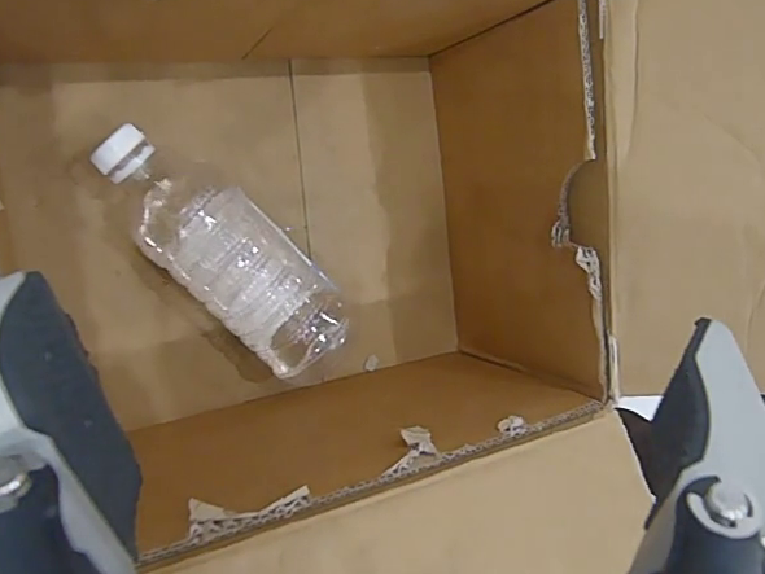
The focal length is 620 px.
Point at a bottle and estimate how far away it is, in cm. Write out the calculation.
Pixel: (196, 224)
Edge pixels: (104, 141), (332, 350)
Size in pixels = sqrt((332 - 104)^2 + (350 - 141)^2) = 309 px
True size: about 18.6 cm
Depth = focal length * true size / size in pixels = 620 * 18.6 / 309 = 37.3 cm
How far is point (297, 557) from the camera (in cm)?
26.7
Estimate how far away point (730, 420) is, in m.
0.100
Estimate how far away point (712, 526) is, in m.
0.081
